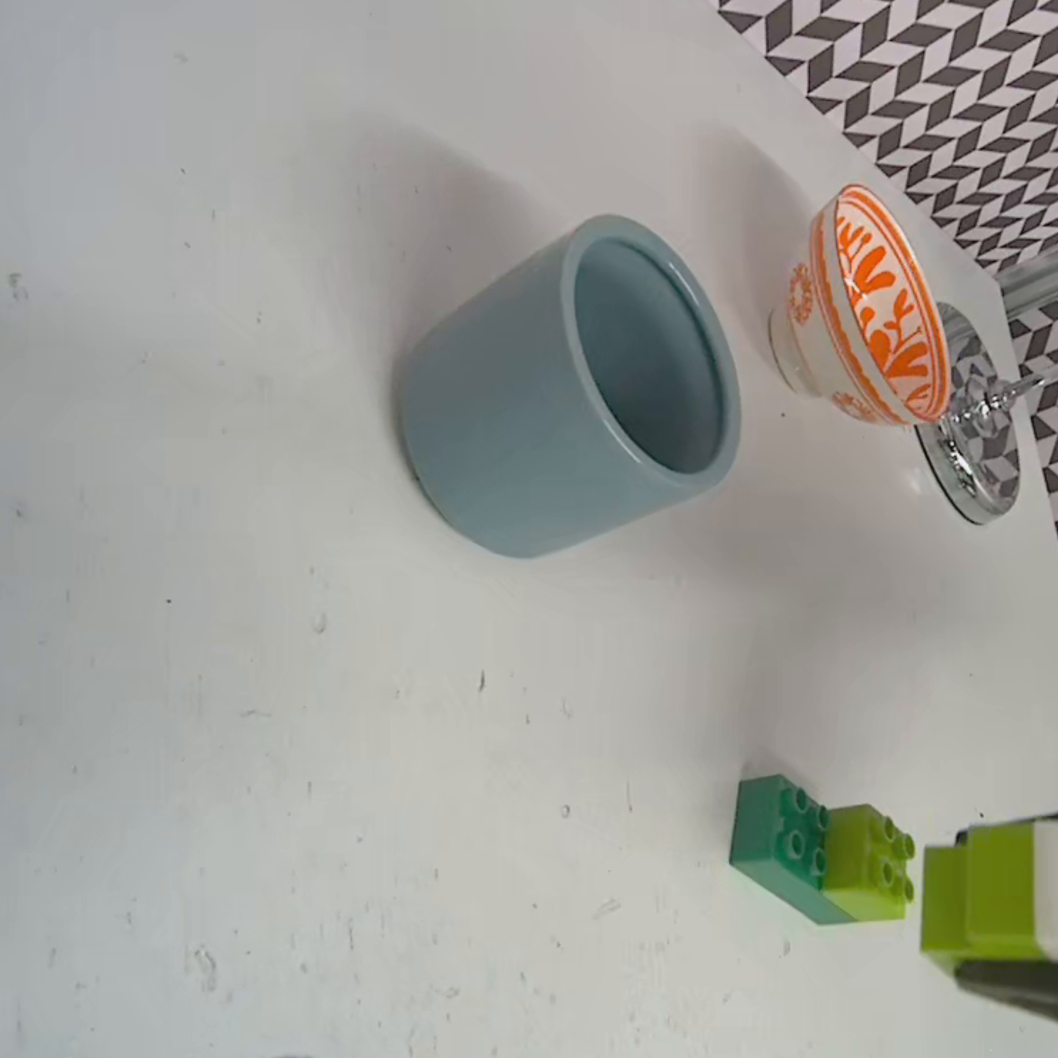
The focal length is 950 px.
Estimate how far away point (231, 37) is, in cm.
27.8
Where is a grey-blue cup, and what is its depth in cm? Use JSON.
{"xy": [570, 388], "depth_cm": 24.4}
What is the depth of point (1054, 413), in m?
0.882
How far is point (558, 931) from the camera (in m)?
0.286
